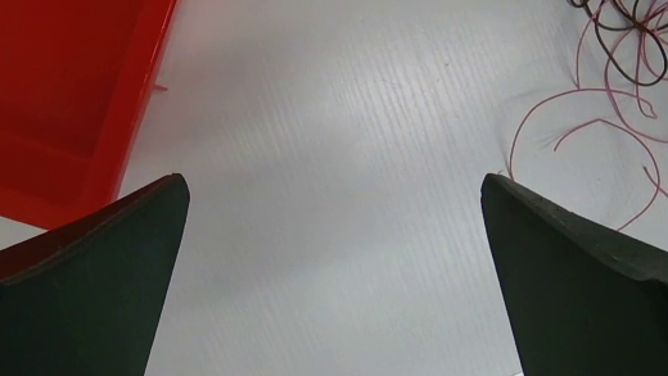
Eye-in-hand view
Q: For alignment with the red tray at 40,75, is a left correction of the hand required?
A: Yes.
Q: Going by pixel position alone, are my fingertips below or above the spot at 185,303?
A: Above.
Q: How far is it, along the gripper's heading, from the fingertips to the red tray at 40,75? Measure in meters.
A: 0.128
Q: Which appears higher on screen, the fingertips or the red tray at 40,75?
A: The red tray at 40,75.
